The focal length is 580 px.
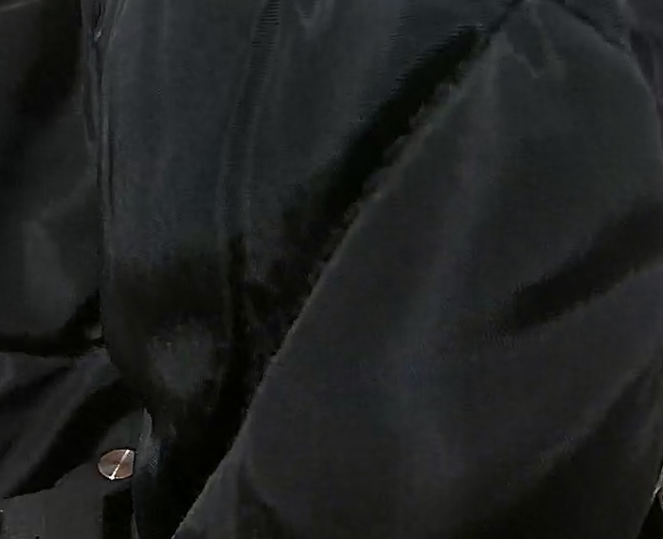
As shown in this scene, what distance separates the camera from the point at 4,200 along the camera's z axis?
134 mm

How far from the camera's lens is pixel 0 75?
0.136 m

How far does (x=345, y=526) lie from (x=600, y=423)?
0.030 meters

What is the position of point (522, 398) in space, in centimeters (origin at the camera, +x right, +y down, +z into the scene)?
(2.0, 1.4, 6.0)

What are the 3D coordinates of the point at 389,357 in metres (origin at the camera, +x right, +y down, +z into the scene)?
(0.006, 0.009, 0.062)

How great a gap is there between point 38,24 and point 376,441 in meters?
0.147

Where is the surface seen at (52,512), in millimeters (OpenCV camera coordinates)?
(-38, 35, 70)

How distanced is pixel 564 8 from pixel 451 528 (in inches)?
2.61

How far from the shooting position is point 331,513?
0.058m

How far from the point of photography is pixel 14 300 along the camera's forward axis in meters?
0.129

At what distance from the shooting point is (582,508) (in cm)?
5.8

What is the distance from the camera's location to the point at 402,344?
0.062 m

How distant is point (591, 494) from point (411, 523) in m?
0.021

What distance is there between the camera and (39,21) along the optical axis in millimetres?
140

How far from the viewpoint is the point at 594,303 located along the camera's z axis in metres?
0.063

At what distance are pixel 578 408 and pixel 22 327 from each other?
123mm

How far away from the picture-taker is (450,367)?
61 millimetres
